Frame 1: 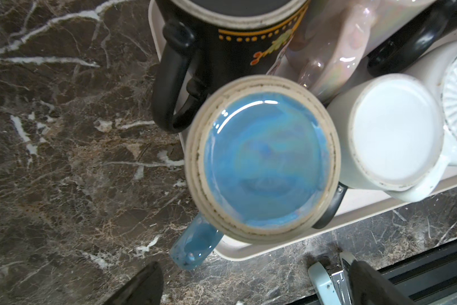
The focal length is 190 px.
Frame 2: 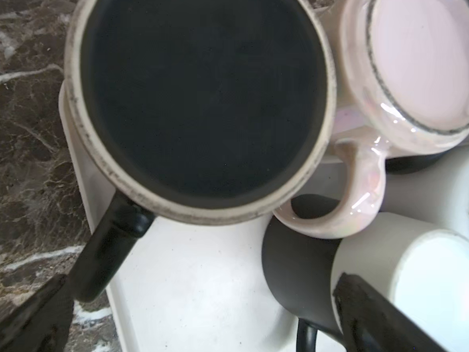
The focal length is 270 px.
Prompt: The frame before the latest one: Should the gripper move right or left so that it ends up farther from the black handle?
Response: left

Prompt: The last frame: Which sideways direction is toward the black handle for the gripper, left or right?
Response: left

